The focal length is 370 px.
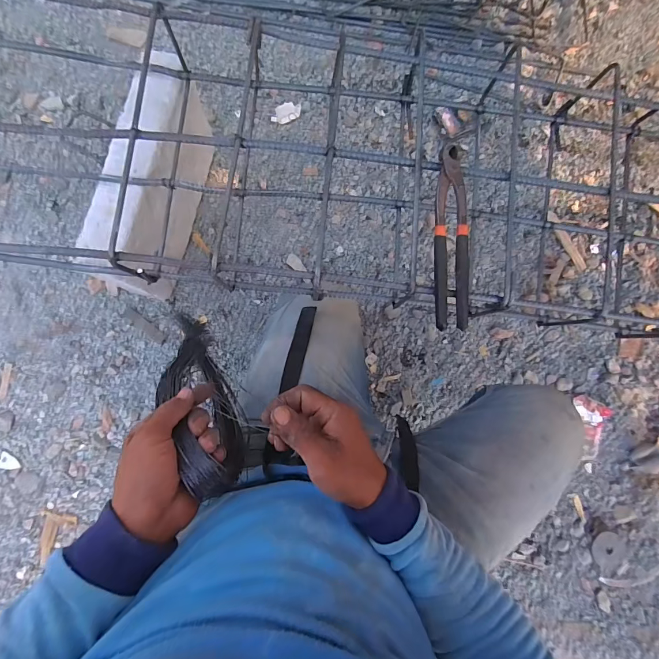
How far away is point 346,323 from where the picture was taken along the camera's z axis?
0.617 m

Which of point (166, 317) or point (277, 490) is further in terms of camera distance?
point (166, 317)

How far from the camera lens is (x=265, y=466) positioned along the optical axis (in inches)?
15.99

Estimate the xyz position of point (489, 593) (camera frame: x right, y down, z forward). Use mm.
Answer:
(140, 231, 324)

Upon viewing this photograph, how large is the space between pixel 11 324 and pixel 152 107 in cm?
50.7

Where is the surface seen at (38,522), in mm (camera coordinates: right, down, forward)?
(-537, 356, 688)

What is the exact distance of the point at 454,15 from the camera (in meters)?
0.854

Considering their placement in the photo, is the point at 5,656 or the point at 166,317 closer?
the point at 5,656

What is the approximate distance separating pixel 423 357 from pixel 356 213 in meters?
0.340

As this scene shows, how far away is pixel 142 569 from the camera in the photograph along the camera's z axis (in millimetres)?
287

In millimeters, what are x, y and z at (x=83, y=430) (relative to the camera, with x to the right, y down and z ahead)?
(-467, 193, 707)

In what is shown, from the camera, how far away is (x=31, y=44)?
79.1cm

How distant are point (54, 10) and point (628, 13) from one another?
134.2 cm

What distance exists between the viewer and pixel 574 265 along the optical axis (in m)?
0.794

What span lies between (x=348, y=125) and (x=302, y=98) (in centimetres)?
11.9

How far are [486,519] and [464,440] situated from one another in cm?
10.3

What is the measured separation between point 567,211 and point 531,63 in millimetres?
365

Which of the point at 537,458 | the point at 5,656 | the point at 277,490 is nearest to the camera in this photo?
the point at 5,656

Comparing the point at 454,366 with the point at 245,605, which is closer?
the point at 245,605

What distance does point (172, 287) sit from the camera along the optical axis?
739mm

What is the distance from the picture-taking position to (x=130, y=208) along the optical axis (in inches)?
21.97

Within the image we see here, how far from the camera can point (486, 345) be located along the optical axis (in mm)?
780

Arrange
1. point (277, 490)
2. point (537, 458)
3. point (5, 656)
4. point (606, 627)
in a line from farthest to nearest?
1. point (606, 627)
2. point (537, 458)
3. point (277, 490)
4. point (5, 656)
